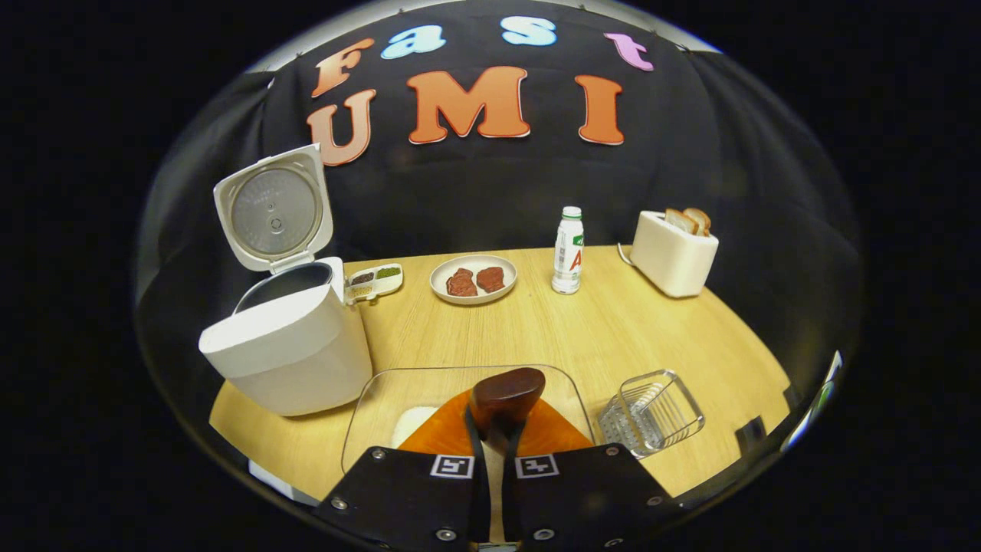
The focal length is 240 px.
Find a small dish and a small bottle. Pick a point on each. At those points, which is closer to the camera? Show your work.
Small dish: pixel (475, 263), depth: about 61.2 cm
Small bottle: pixel (570, 227), depth: about 41.4 cm
Depths: 41.4 < 61.2
Closer to the camera: small bottle
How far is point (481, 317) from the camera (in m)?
0.43
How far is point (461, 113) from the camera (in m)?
0.52
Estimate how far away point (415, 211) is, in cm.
69.9
